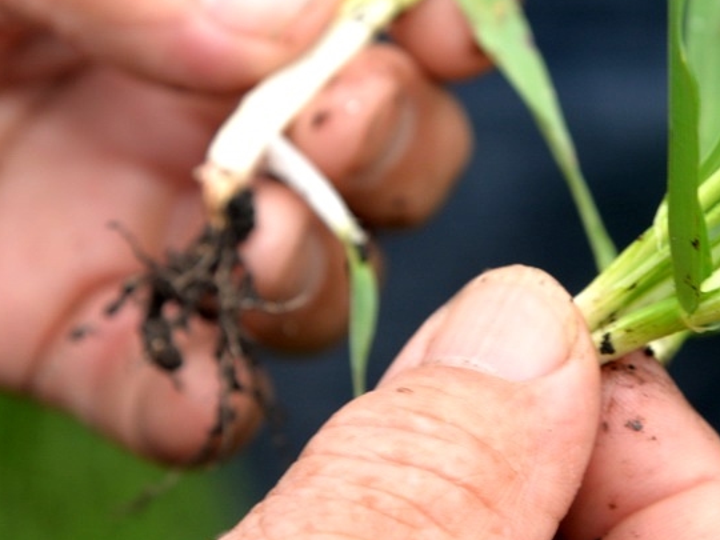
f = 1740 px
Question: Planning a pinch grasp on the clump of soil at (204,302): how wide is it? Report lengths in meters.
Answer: around 0.025m

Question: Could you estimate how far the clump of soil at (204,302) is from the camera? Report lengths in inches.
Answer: around 10.0in

